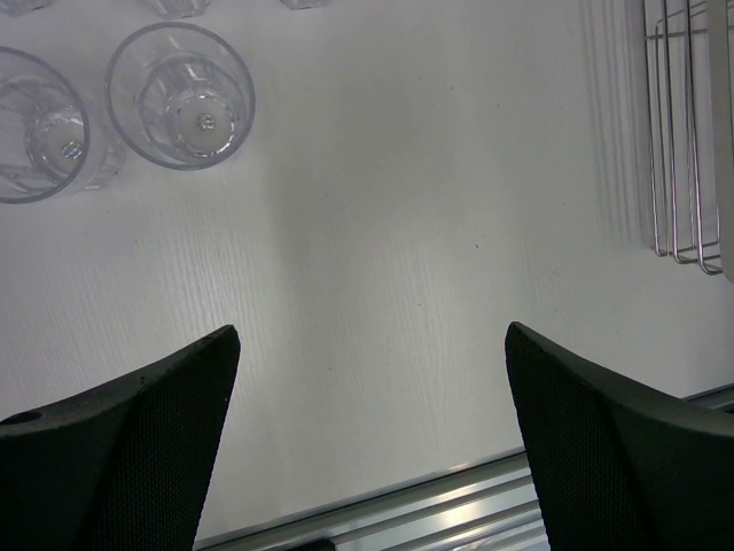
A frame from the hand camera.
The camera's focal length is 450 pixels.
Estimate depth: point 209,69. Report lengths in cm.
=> Its depth is about 32.0 cm.
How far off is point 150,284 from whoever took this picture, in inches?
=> Close to 13.9 in.
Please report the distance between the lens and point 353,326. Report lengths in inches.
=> It's 15.4 in away.
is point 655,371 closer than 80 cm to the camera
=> Yes
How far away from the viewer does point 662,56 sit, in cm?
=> The depth is 41.6 cm.
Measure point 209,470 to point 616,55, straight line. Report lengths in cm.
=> Best guess: 46.5 cm.
